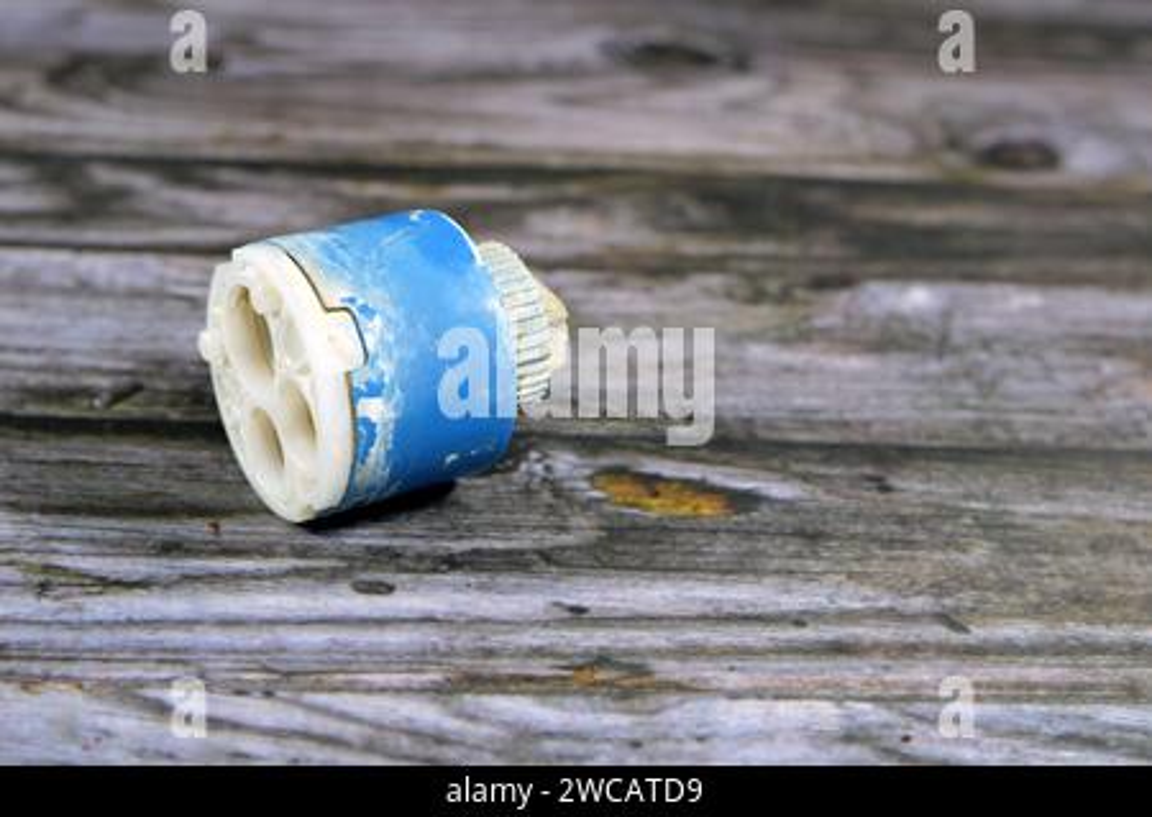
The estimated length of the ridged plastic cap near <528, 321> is 0.020 metres.
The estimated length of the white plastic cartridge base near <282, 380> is 0.035 metres.
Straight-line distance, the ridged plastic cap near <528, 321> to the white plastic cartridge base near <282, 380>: 0.033 metres.
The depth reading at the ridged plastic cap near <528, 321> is 0.364 metres.
